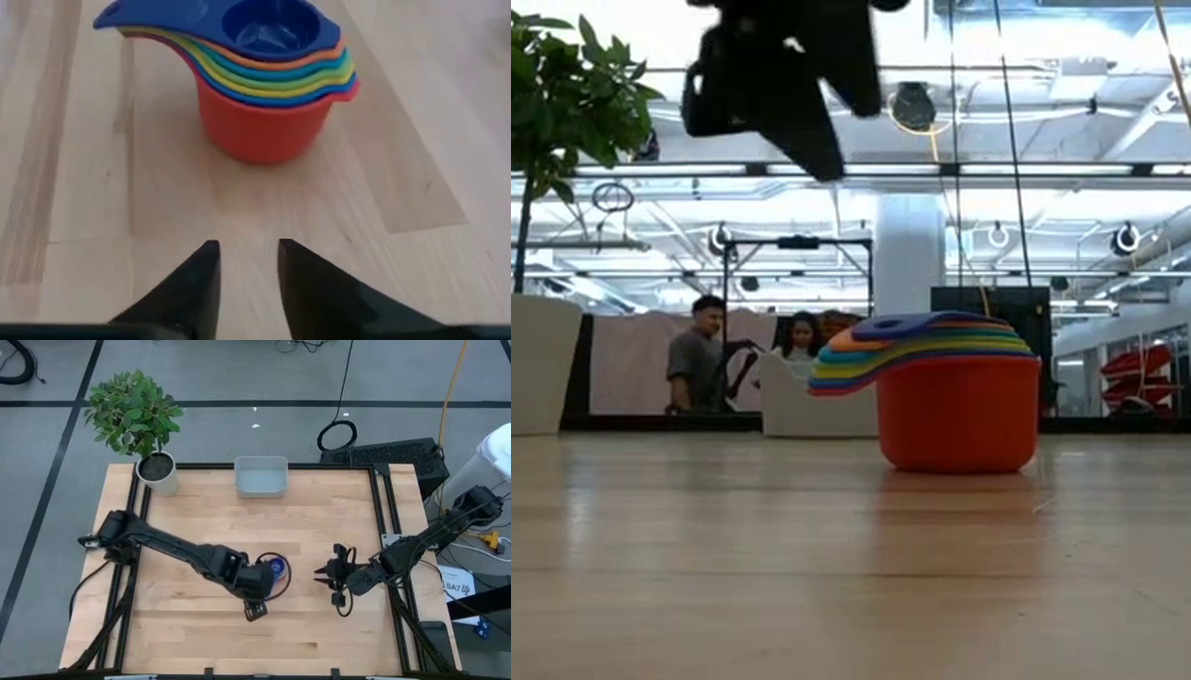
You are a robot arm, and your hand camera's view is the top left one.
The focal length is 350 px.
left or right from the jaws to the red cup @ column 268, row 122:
right
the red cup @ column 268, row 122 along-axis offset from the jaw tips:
7.8 centimeters
